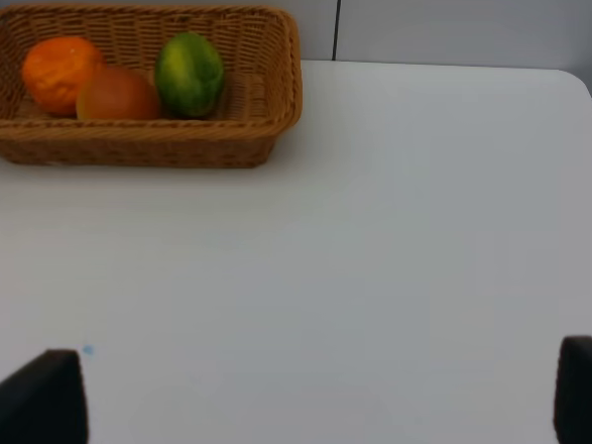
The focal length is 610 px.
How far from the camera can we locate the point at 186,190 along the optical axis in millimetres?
523

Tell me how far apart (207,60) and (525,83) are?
13.16 inches

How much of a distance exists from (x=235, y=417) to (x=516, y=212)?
11.41 inches

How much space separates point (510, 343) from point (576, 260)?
10.3cm

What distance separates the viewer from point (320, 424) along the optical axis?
39.0 cm

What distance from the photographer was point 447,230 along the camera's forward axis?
50.3 centimetres

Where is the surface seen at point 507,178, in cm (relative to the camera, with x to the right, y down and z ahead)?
(18.9, -3.9, 54.8)

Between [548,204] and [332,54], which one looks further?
[332,54]

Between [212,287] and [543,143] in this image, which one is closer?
[212,287]

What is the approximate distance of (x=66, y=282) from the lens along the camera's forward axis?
0.457 metres

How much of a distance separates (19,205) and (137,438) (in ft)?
0.752

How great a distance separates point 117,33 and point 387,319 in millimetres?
388

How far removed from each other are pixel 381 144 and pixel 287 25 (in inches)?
5.62

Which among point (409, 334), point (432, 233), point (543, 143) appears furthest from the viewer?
point (543, 143)

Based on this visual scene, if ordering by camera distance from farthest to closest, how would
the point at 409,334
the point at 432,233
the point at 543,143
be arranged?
the point at 543,143
the point at 432,233
the point at 409,334

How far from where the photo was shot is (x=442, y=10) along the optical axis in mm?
608

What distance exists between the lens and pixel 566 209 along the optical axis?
0.523 meters

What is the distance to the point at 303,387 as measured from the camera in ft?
1.333

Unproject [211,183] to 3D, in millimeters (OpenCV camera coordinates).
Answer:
(-73, -34, 531)

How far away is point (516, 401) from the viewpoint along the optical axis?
0.404m

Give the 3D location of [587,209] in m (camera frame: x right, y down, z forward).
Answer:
(0.248, -0.011, 0.524)

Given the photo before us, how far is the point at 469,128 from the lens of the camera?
592 millimetres

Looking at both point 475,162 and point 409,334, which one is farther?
point 475,162
